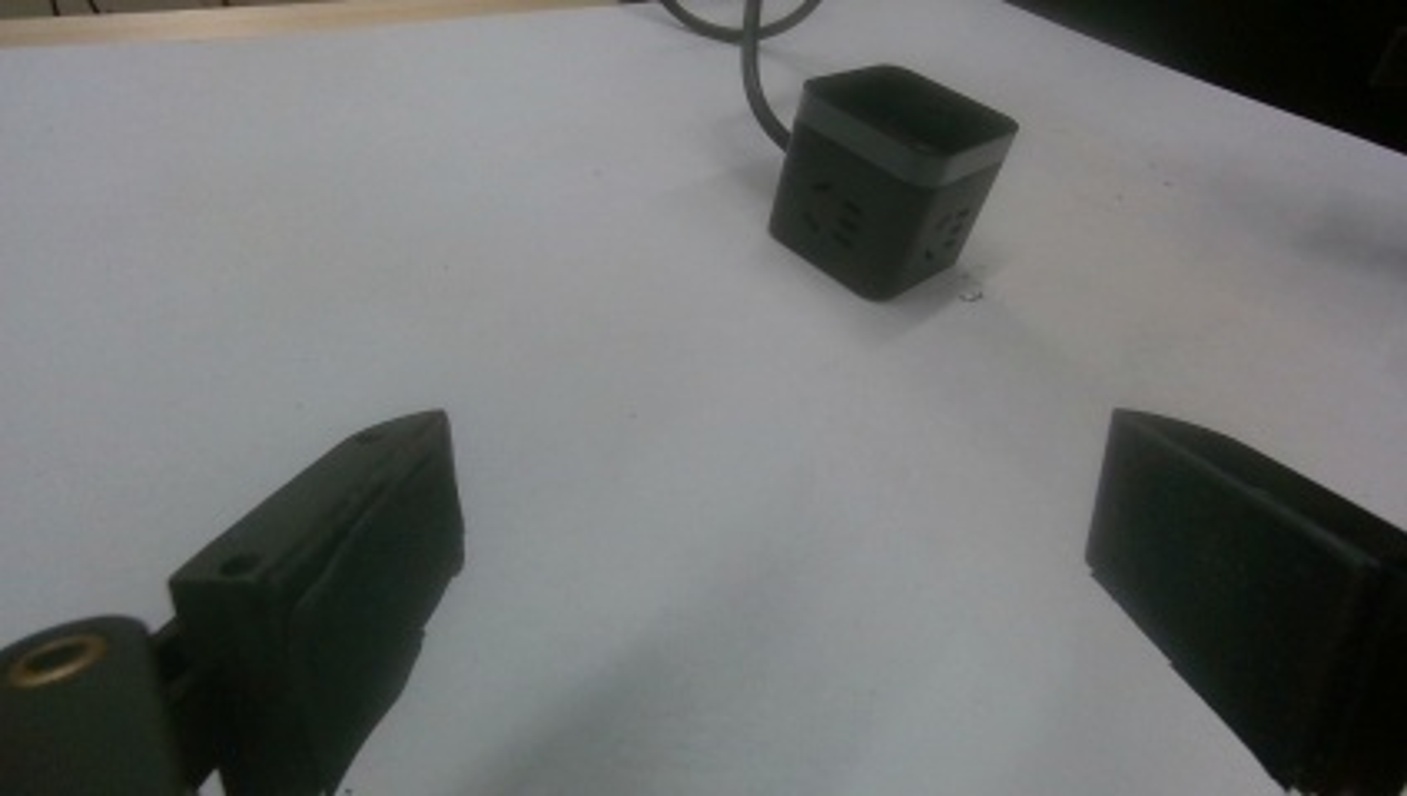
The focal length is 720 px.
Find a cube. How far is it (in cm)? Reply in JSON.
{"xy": [890, 180], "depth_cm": 22.7}
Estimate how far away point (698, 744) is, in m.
0.139
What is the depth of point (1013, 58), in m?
0.500
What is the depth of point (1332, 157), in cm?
45.6
